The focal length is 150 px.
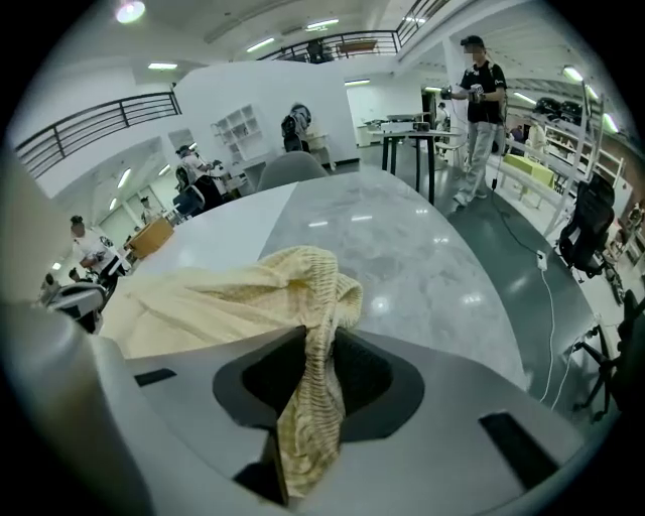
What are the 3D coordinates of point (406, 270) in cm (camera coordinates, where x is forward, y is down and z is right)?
(13.7, 1.6, 8.2)

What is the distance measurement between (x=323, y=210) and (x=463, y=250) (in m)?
0.211

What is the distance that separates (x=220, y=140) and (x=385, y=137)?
12.569 ft

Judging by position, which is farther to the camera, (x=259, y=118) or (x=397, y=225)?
(x=259, y=118)

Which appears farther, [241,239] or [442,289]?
[241,239]

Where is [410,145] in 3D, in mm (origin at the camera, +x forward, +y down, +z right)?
(3892, -3522, 2853)

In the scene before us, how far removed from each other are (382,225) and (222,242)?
0.981ft

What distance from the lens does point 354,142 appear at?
9.386 feet

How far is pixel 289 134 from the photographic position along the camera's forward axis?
2199 millimetres

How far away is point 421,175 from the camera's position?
201.9cm

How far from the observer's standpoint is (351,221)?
215 millimetres

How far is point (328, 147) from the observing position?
269.0 cm

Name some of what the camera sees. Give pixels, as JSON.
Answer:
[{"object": "ribbed waistband", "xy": [311, 334]}, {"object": "person", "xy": [479, 87]}]

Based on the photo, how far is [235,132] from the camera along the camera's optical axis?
2.646 m

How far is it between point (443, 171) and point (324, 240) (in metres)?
3.053

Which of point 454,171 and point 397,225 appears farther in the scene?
point 454,171

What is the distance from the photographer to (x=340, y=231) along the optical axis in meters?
0.205

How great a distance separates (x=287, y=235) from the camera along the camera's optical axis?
22.8 cm
